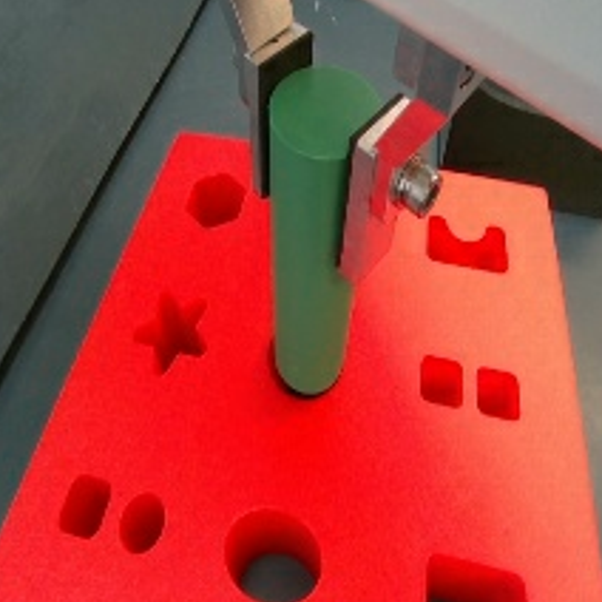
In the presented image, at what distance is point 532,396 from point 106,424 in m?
0.19

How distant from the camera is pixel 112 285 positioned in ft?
0.75

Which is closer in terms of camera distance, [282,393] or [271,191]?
[271,191]

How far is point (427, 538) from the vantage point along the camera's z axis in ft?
0.56

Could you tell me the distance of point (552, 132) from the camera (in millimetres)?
286

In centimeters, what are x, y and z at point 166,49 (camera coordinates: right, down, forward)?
(-12.8, -17.9, 41.8)

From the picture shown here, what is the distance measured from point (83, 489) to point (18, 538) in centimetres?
2.6

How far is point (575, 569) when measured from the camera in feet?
0.54

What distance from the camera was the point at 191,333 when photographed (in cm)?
23.3

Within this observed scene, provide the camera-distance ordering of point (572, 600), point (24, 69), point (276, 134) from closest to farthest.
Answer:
point (276, 134) → point (572, 600) → point (24, 69)

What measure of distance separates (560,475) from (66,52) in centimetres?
37.1

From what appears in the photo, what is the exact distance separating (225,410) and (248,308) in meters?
0.04

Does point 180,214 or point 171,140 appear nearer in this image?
point 180,214

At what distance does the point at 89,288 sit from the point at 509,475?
260 millimetres

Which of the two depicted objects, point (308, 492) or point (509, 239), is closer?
point (308, 492)

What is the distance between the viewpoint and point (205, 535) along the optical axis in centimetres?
17.1

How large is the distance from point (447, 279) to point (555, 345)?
0.05 m

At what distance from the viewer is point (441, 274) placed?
0.755ft

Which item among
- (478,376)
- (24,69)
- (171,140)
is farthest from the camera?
(171,140)

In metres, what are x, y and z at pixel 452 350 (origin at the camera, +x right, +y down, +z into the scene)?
(0.071, 0.017, 0.209)

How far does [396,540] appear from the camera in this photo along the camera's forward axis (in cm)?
17.0

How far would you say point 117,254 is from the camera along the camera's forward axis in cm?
30.8

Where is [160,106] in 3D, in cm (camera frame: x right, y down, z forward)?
(-12.5, -13.0, 39.2)
